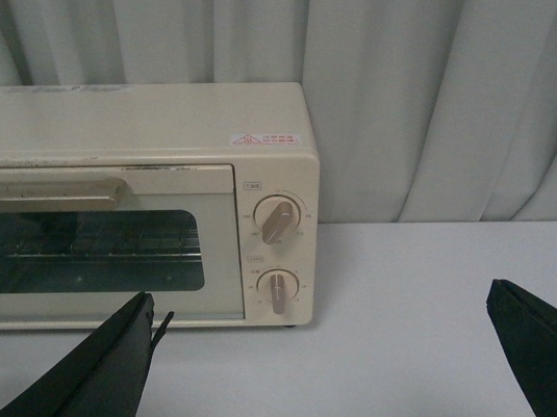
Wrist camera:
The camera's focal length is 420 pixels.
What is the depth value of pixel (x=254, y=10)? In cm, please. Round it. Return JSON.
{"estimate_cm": 43}

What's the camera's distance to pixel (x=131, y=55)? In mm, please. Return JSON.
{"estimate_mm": 445}

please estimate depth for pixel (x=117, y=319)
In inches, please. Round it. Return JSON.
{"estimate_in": 3}

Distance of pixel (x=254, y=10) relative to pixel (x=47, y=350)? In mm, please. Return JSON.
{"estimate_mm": 405}

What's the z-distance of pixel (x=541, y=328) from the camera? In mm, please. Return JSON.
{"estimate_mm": 83}

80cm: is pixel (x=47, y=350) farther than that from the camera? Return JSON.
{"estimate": false}

